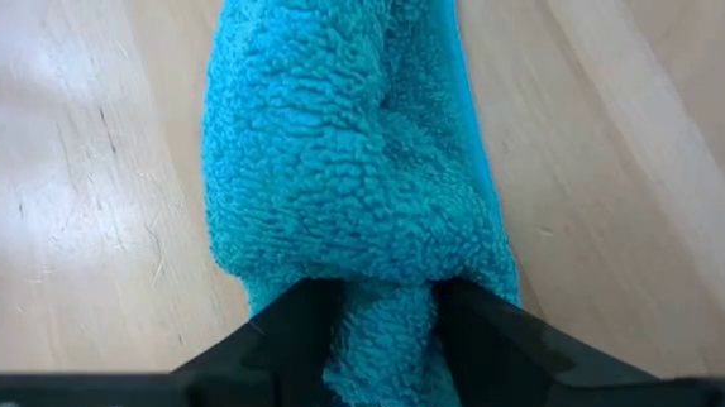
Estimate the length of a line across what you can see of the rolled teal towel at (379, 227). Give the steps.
Actual span: about 7.0 cm
Edge pixels: (208, 227), (504, 227)
Apparent span = 504 - 208 = 296 px
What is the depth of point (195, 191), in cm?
13.2
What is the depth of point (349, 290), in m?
0.098
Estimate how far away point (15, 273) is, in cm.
16.8
